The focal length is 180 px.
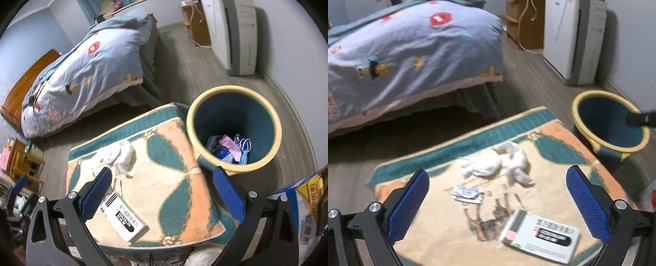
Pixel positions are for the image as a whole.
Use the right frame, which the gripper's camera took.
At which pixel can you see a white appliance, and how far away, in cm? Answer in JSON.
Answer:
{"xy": [573, 36], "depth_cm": 75.8}

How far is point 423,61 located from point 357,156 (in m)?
0.64

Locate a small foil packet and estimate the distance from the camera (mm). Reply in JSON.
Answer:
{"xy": [468, 193], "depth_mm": 337}

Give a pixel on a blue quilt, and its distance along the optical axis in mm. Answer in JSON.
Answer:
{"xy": [385, 58], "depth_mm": 493}

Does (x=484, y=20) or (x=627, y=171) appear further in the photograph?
(x=627, y=171)

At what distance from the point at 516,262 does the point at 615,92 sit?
104.6 cm

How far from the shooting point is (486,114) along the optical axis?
2.489 ft

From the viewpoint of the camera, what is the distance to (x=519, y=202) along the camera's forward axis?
324 millimetres

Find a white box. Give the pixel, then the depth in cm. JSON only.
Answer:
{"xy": [539, 237], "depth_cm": 25.2}

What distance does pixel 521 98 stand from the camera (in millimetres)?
929

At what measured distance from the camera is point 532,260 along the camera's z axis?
0.24 m

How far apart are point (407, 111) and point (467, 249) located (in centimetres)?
57.4

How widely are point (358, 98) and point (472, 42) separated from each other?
50.1cm

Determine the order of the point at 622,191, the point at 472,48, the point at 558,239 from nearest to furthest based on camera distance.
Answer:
the point at 558,239, the point at 622,191, the point at 472,48

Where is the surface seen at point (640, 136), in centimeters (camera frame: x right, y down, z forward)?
(44.2, 2.1, 38.1)

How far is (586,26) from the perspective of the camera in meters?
0.71

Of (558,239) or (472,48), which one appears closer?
(558,239)

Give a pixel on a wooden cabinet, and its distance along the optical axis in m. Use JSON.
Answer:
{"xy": [522, 20], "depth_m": 1.209}

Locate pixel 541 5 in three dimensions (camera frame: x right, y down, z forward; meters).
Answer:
(0.392, -1.029, 1.092)

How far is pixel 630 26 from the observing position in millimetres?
565

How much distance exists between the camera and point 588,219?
7.5 centimetres

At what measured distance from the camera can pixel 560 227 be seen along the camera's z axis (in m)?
0.26
